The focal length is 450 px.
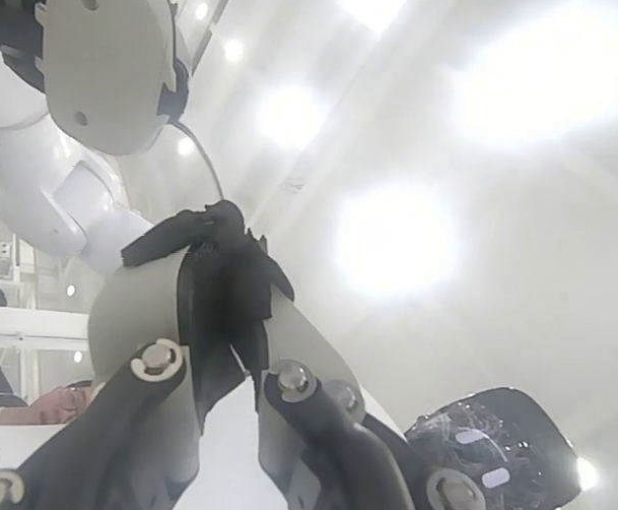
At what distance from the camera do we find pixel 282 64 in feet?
19.084

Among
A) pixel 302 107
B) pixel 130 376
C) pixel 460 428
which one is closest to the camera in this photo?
pixel 130 376

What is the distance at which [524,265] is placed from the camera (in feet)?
16.007

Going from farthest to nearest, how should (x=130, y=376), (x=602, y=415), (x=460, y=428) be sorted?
1. (x=602, y=415)
2. (x=460, y=428)
3. (x=130, y=376)

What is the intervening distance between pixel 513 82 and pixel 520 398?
4898mm

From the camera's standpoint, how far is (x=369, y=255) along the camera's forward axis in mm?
5470

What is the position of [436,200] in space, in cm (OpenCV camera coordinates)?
(129.3, -57.3, 515.1)

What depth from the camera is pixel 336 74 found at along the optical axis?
17.983 ft

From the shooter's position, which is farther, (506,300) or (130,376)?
(506,300)

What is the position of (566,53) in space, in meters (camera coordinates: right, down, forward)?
(2.316, -1.869, 4.725)

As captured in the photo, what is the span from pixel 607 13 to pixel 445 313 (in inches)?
122.03

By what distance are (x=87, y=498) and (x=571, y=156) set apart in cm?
531.4

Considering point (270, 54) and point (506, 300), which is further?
point (270, 54)

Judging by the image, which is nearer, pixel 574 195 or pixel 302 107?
pixel 574 195

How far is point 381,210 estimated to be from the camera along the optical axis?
539.5 cm

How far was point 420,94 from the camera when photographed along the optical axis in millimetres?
5191

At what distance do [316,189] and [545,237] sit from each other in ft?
8.010

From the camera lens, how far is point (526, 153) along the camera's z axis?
483.6cm

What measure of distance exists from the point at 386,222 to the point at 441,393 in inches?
77.10

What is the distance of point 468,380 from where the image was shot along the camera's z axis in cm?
508.1

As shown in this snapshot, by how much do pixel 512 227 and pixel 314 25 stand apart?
3.242m

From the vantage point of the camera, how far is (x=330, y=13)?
5512 mm

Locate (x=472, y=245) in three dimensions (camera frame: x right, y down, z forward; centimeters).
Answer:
(161.5, -9.1, 504.2)
